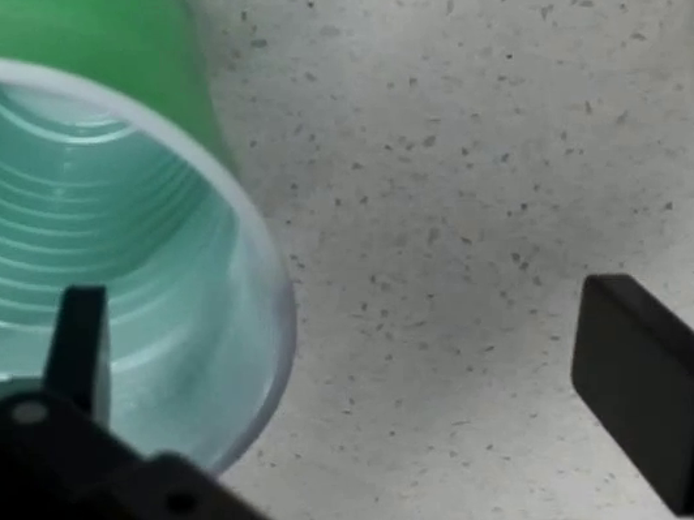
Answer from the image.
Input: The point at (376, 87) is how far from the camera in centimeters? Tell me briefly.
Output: About 25.3cm from the camera.
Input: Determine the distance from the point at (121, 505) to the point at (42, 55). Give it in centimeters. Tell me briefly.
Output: Close to 5.9cm.
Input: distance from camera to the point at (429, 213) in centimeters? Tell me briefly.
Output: Roughly 27.8cm from the viewpoint.
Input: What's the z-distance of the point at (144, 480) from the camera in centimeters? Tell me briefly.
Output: Maybe 9.3cm.
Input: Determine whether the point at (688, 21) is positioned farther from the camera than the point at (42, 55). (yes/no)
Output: yes
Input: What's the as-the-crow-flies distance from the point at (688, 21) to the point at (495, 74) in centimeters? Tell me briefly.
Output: 4.7cm
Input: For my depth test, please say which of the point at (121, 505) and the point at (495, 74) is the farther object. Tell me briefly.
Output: I'd go with the point at (495, 74).
